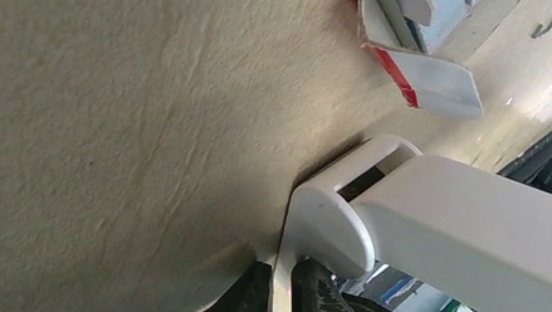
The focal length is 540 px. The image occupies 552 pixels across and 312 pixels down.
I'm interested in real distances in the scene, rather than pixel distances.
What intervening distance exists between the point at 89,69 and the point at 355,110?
71 mm

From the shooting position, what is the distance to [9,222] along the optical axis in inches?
2.79

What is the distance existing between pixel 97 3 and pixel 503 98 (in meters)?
0.201

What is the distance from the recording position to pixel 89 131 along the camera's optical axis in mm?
70

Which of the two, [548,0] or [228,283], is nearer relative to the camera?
[228,283]

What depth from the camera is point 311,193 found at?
12.4 centimetres

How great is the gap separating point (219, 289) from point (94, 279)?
50mm

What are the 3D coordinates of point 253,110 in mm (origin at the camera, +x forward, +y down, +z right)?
(93, -8, -4)

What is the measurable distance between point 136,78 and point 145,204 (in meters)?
0.027

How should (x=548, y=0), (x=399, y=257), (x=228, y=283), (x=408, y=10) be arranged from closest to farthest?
(x=408, y=10)
(x=399, y=257)
(x=228, y=283)
(x=548, y=0)

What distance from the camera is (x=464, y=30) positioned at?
0.370 feet

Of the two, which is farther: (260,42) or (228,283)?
(228,283)

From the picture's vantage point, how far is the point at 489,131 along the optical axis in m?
0.249

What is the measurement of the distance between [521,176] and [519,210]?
317mm

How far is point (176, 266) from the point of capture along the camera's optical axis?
0.371 ft

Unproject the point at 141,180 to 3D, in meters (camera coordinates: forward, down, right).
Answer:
(0.084, 0.004, -0.020)

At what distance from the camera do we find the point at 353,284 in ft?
0.455

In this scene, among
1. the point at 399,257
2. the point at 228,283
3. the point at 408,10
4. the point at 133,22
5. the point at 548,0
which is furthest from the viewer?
the point at 548,0

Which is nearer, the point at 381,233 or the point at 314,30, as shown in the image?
the point at 314,30

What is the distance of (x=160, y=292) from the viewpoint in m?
0.116

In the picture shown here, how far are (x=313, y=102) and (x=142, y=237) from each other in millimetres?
41

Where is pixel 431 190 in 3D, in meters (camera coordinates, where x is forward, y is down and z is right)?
(0.120, 0.008, 0.035)

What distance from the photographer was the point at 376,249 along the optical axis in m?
0.124
